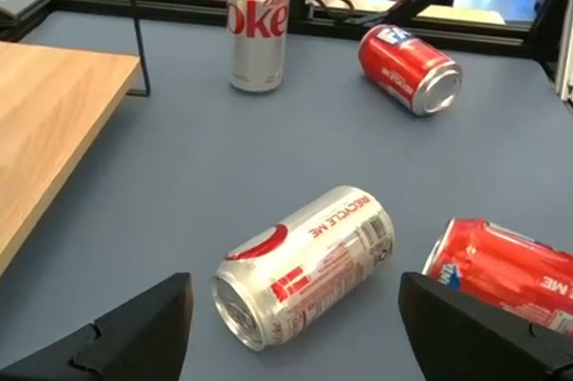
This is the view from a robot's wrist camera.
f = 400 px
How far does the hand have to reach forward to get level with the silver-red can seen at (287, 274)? approx. 109 mm
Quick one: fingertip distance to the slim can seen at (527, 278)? approx. 198 mm
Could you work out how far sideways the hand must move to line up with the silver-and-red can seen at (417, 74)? right 157 mm
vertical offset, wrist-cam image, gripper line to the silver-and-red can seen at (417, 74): up 57 mm
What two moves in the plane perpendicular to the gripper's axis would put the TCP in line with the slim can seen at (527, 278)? right 149 mm, then down 58 mm
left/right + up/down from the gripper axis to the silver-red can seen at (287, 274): right 5 mm, then down 52 mm
